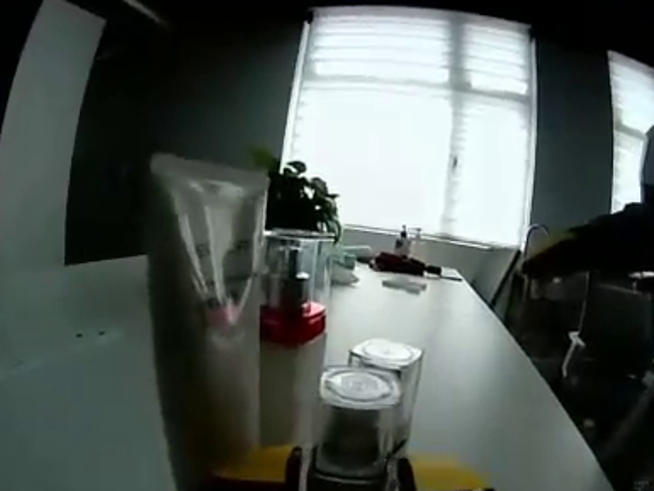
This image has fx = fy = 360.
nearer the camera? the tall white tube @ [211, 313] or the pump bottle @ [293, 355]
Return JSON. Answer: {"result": "tall white tube"}
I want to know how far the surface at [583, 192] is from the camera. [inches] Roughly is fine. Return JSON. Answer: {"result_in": 80}
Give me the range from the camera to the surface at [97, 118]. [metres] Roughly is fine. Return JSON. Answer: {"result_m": 2.53}
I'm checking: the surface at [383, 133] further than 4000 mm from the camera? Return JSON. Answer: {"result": false}
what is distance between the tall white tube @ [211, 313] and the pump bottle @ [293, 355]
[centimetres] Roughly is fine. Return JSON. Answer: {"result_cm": 6}
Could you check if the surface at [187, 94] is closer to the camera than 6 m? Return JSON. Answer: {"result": true}
